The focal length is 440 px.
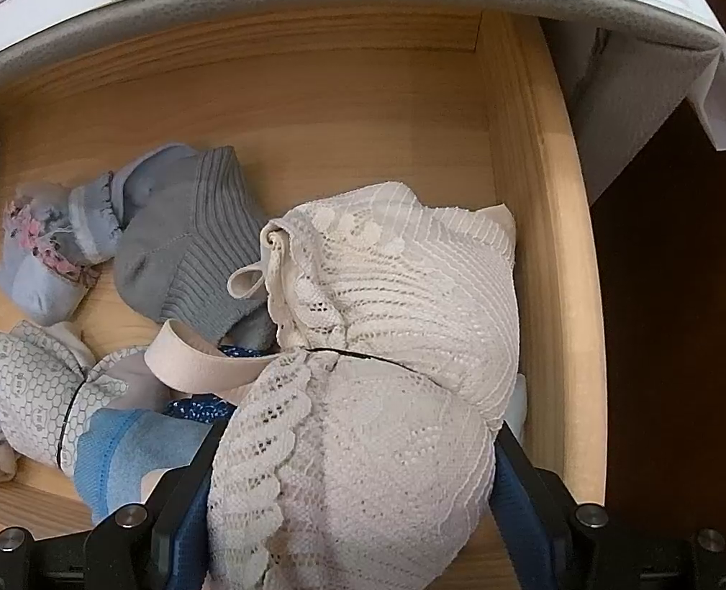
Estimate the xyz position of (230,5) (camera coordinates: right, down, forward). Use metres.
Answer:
(-0.038, -0.085, 0.105)

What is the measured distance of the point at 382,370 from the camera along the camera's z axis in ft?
0.320

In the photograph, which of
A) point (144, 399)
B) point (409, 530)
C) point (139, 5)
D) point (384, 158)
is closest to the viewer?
point (409, 530)

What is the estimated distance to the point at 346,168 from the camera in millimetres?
235

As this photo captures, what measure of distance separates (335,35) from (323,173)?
4.11 inches

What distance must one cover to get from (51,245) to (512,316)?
227mm

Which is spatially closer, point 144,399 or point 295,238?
point 295,238

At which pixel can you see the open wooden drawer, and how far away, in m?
(534, 170), 0.159 m

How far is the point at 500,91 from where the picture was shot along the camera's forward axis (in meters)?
0.204

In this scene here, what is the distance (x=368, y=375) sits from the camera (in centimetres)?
9.7

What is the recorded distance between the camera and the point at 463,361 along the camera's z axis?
0.104 m

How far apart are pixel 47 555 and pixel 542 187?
0.182 metres

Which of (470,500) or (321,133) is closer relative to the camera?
(470,500)

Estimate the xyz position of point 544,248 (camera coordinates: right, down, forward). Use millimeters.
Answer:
(66, -17, 152)

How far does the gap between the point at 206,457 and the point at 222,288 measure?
11.2cm

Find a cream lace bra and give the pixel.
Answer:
(383, 401)

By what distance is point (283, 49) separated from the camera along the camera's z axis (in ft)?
0.854

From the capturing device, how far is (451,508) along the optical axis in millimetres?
84

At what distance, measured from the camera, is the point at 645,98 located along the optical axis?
0.138m
